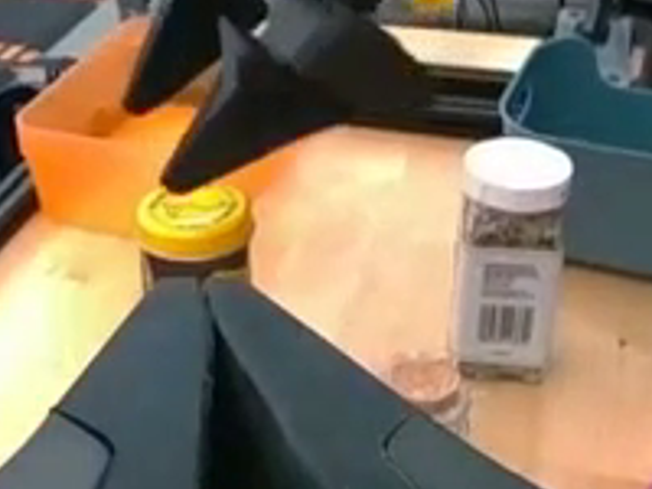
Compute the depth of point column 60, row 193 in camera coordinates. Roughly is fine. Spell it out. Sixty-one centimetres
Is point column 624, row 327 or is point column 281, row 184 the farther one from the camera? Point column 281, row 184
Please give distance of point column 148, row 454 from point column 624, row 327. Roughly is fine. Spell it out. Fifty-two centimetres
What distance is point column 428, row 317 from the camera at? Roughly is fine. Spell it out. Fifty-seven centimetres
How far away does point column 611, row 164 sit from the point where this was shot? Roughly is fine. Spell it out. Fifty-three centimetres
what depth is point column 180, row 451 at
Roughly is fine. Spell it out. Seven centimetres
